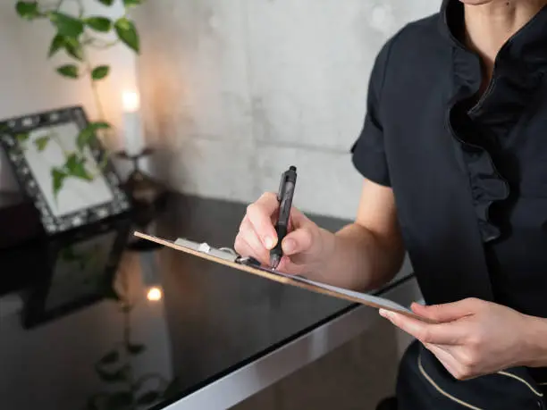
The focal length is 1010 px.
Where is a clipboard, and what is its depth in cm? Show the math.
Location: (276, 274)
Edges: (134, 234), (426, 320)
Apparent span = √((426 − 134)² + (320 − 234)²) = 304 px
Physical span ≈ 33.0 cm
Distance from the camera = focal length × physical span ÷ apparent span = 1010 × 33.0 ÷ 304 = 109.6 cm
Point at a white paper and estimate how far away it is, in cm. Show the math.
Location: (350, 294)
Edges: (272, 271), (411, 312)
Apparent span = √((411 − 272)² + (312 − 271)²) = 145 px
Physical span ≈ 15.2 cm
Distance from the camera = focal length × physical span ÷ apparent span = 1010 × 15.2 ÷ 145 = 105.9 cm
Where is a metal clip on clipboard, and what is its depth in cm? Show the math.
Location: (218, 252)
Edges: (175, 240), (259, 264)
Apparent span = √((259 − 175)² + (264 − 240)²) = 87 px
Physical span ≈ 9.7 cm
Distance from the camera = focal length × physical span ÷ apparent span = 1010 × 9.7 ÷ 87 = 112.6 cm
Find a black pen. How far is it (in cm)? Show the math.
Location: (283, 213)
Edges: (274, 268), (291, 166)
Apparent span = √((291 − 274)² + (268 − 166)²) = 103 px
Physical span ≈ 11.8 cm
Distance from the camera = focal length × physical span ÷ apparent span = 1010 × 11.8 ÷ 103 = 115.7 cm
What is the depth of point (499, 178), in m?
1.19
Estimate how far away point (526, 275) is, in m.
1.22
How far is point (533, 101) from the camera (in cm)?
118.2
